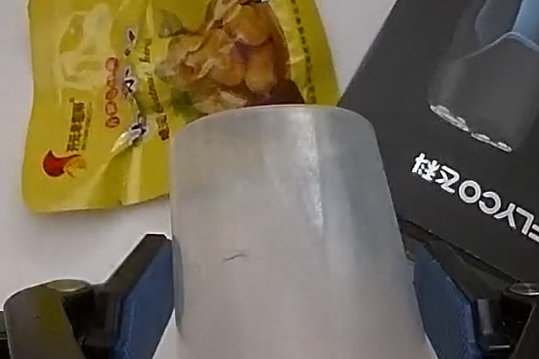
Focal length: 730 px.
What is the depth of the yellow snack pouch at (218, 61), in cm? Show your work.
Actual size ≈ 10.3 cm
Edge pixels: (31, 110), (323, 34)
Apparent size = √((323 − 31)² + (110 − 34)²) = 302 px
Depth = focal length × actual size / apparent size = 730 × 10.3 / 302 = 24.9 cm
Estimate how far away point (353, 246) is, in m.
0.120
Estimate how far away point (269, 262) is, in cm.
11.7
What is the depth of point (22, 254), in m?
0.228
